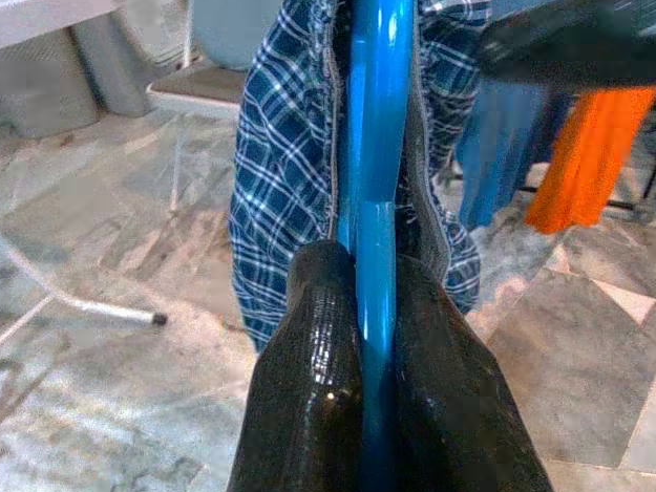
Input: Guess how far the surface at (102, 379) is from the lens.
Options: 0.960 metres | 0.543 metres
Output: 0.960 metres
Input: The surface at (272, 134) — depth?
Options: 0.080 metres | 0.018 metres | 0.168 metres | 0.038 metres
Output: 0.168 metres
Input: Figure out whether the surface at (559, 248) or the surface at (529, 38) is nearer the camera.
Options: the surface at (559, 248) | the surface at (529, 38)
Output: the surface at (529, 38)
